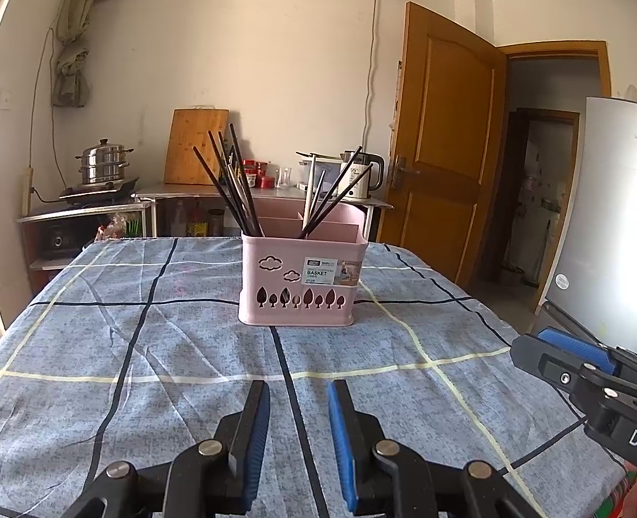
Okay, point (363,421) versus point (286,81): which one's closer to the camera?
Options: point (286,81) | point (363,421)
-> point (363,421)
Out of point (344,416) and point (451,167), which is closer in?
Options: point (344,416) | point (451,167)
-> point (344,416)
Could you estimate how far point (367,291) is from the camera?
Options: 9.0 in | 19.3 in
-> 19.3 in
